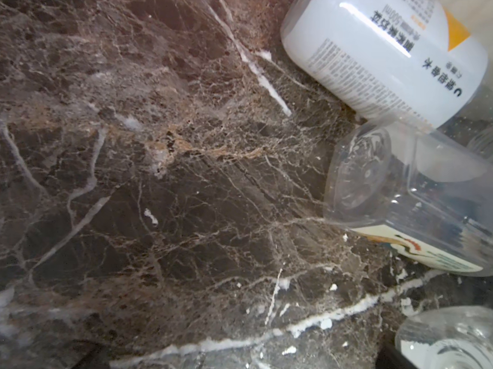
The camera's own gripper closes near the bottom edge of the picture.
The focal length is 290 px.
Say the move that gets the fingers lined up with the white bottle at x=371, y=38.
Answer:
right 0.069 m / up 0.089 m
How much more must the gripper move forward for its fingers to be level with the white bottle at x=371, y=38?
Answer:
0.102 m
